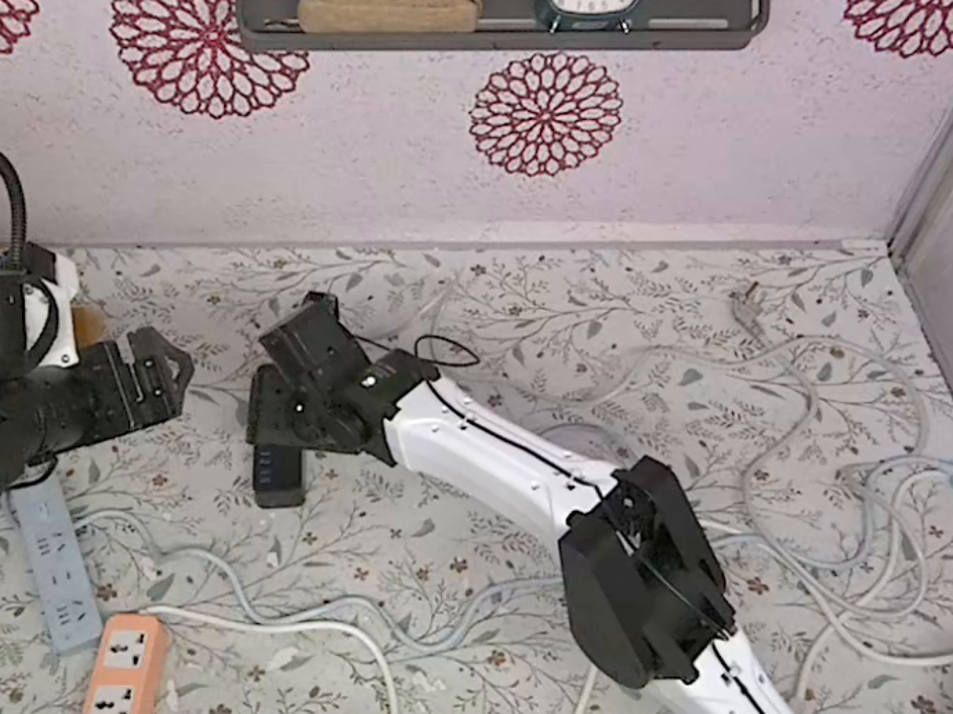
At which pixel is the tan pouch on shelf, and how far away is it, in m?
(330, 7), 0.901 m
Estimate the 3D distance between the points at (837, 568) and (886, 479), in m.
0.121
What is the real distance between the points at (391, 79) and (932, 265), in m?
0.698
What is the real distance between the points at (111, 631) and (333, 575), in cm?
20.8
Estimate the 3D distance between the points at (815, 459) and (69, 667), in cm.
75.6
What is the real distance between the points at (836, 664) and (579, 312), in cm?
45.7
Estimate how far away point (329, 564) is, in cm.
97.9
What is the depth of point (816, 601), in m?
0.947
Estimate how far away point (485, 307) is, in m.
1.187
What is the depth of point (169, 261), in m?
1.237
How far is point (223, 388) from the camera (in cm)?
111.2
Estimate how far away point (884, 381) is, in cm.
111.8
